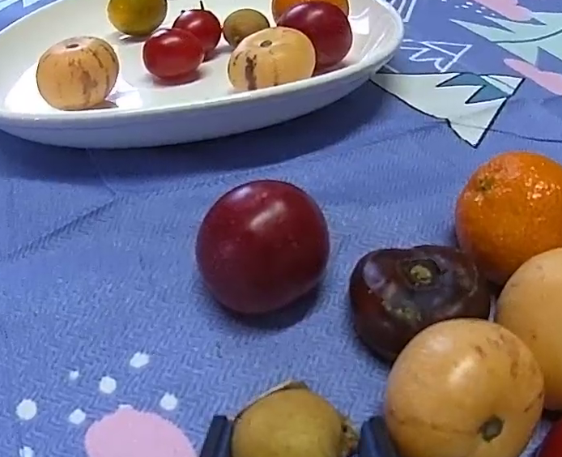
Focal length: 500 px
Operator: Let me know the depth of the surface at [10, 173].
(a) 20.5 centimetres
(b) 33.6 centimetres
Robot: a
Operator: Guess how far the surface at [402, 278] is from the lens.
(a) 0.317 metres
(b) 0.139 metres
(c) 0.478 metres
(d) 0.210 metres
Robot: b
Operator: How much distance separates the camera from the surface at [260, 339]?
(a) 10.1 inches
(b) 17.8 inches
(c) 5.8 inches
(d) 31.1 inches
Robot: c
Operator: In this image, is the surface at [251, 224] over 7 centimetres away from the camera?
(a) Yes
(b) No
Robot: a
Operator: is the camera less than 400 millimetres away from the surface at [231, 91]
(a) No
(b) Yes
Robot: b
